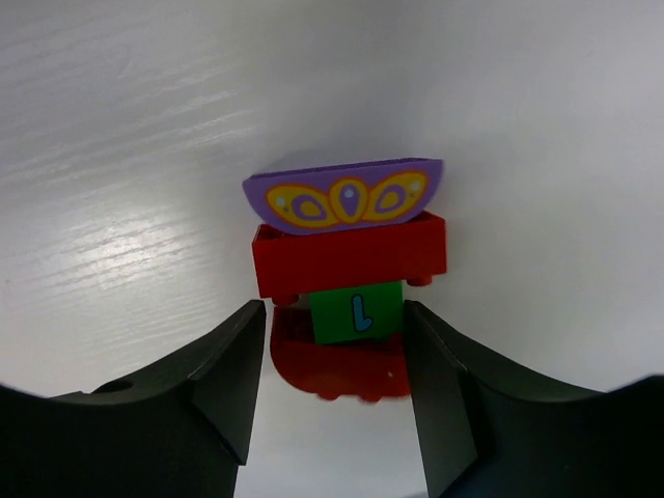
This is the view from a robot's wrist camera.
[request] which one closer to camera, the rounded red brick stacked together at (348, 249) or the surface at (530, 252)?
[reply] The rounded red brick stacked together at (348, 249)
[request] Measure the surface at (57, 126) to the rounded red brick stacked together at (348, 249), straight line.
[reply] 112 mm
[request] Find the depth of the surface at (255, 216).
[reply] 157 mm
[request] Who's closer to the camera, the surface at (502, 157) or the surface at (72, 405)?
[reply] The surface at (72, 405)
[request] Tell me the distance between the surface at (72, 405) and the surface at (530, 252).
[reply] 170 mm
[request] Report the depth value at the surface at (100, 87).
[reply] 140 mm
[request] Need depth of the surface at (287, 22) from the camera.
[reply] 141 mm
